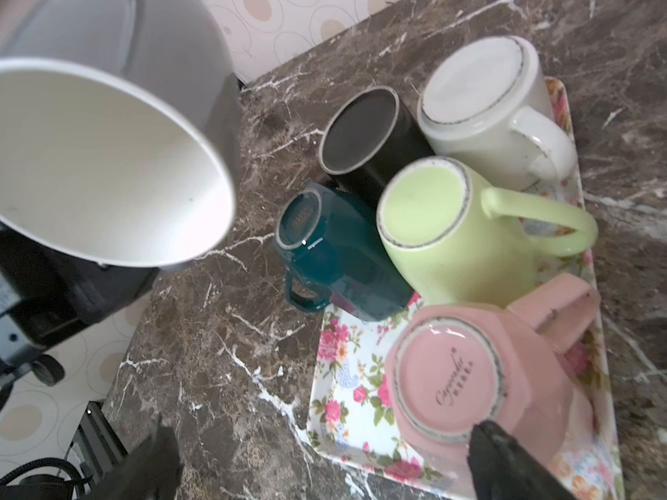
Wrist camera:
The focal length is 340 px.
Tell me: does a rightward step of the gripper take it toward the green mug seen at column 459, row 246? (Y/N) Y
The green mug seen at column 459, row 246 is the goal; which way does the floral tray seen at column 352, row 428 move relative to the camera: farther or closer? closer
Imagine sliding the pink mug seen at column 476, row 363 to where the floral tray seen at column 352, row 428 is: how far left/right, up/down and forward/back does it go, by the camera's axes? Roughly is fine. left 38 mm, down 97 mm and forward 146 mm
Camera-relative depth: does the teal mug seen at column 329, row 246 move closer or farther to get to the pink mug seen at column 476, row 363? closer
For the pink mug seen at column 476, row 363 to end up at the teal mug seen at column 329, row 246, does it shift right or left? left
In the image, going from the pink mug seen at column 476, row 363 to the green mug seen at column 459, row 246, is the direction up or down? up
